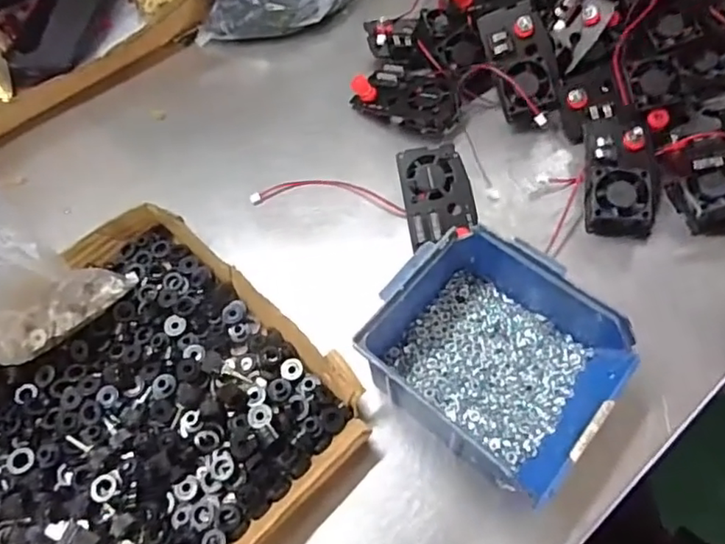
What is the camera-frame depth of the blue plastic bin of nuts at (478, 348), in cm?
38.0
